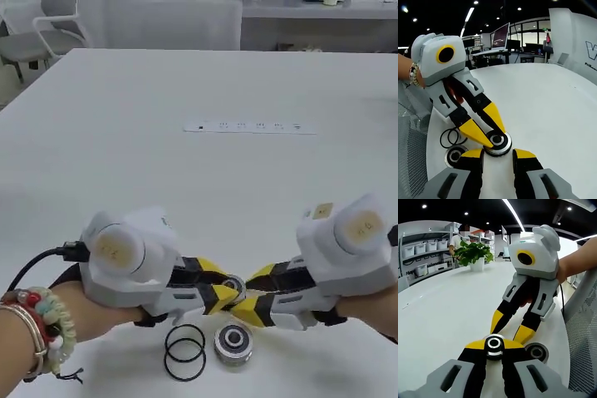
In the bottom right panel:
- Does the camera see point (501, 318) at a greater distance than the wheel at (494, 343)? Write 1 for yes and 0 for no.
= 1
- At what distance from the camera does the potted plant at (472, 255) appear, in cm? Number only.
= 66.4
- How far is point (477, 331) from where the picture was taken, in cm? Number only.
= 16.8
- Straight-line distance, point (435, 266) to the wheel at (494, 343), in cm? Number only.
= 256.8
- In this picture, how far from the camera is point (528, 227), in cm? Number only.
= 369.4
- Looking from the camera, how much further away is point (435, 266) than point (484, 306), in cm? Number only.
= 157.9
